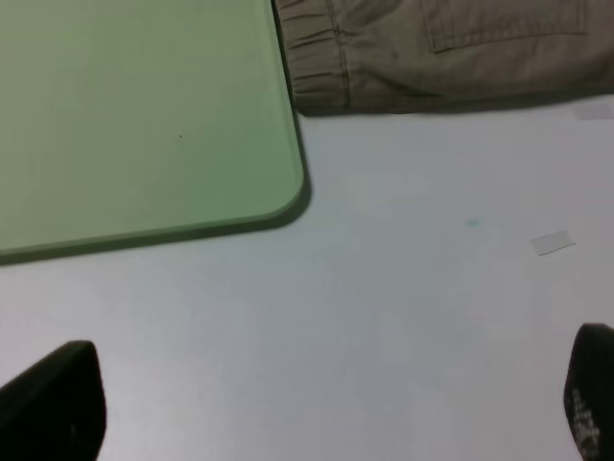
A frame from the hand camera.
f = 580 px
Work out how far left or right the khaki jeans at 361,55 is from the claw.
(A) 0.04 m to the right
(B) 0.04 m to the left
(A) 0.04 m to the right
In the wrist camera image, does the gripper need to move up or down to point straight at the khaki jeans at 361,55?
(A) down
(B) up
(B) up
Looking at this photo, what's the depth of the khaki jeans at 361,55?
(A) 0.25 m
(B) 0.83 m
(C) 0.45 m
(C) 0.45 m
